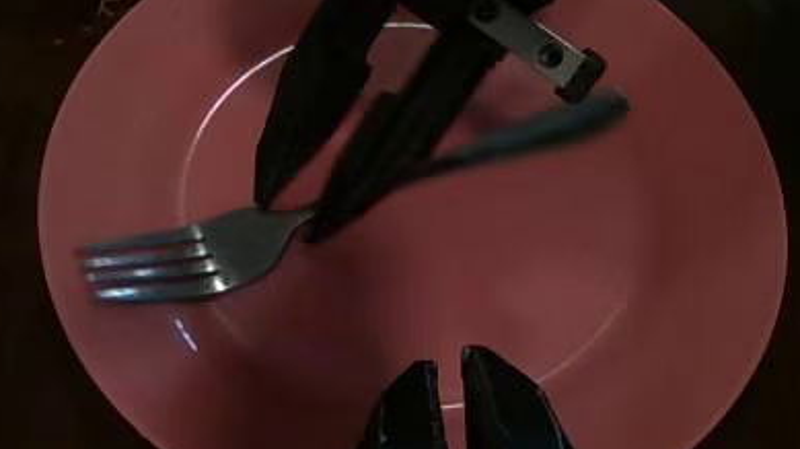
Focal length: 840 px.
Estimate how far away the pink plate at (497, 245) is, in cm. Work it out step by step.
True span: about 20.4 cm
Edge pixels: (39, 199), (784, 275)
Span in the image = sqrt((784 - 39)^2 + (275 - 199)^2) = 749 px
Distance = focal length * true span / span in the image = 840 * 20.4 / 749 = 22.9 cm
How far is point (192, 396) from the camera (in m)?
0.21
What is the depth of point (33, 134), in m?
0.26
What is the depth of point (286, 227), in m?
0.24
